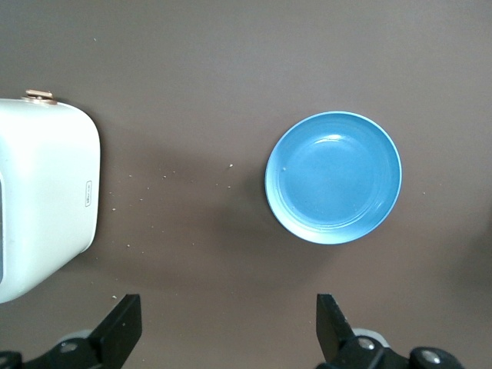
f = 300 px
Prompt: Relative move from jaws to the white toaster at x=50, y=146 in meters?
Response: left: 0.211, then up: 0.093, then forward: 0.173

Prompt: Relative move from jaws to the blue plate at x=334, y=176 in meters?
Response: right: 0.139, then up: 0.054, then forward: 0.291

